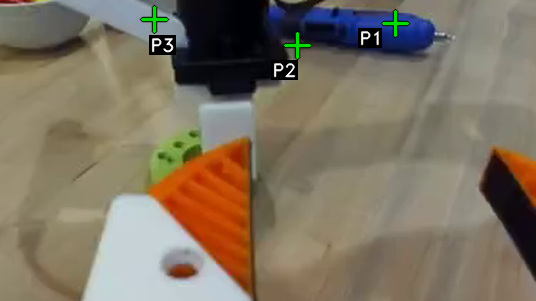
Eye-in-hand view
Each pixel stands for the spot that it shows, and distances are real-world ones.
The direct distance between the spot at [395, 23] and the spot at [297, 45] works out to 116 millimetres.
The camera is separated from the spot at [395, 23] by 603 millimetres.
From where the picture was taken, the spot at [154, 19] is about 289 millimetres away.
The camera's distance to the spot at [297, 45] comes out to 638 millimetres.
